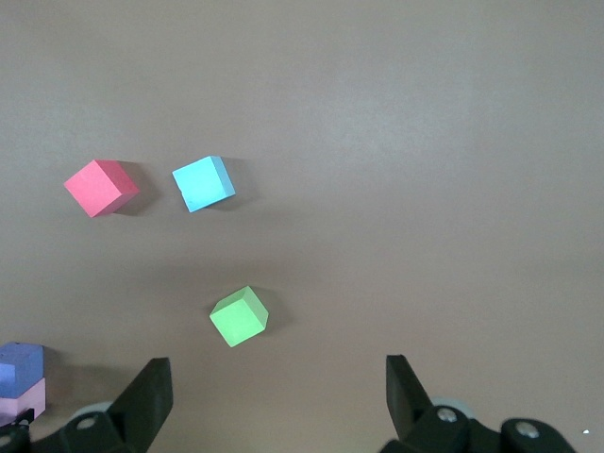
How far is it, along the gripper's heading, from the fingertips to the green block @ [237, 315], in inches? About 14.1 inches, forward only.
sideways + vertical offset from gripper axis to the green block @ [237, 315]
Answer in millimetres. Go 83 millimetres left and 110 millimetres down.
